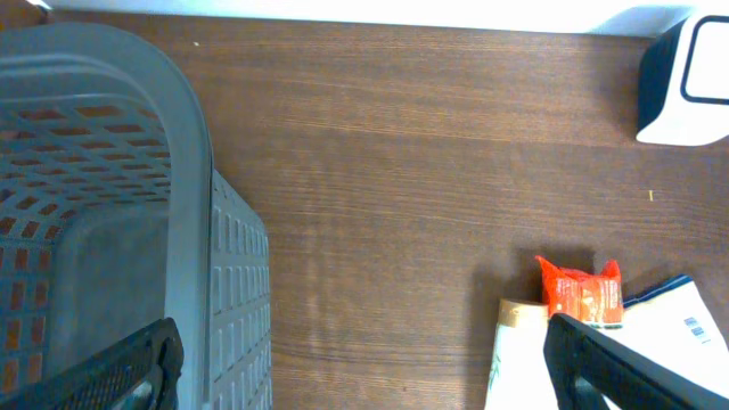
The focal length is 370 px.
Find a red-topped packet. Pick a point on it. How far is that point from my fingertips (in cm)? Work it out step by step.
Where the fingertips would meet: at (362, 336), depth ≈ 9.5 cm
Red-topped packet: at (583, 295), depth ≈ 37.8 cm
Forward = object depth - fingertip depth = 37.8 - 9.5 = 28.3 cm
Right of the fingertips ≈ 22.5 cm
Down from the fingertips ≈ 5.8 cm
Distance = sqrt(forward^2 + right^2 + down^2) = sqrt(28.3^2 + 22.5^2 + 5.8^2) = 36.6 cm
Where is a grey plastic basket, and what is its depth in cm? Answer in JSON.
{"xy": [134, 240], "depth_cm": 43.1}
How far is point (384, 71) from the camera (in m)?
0.469
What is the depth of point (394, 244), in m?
0.432
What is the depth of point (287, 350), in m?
0.414
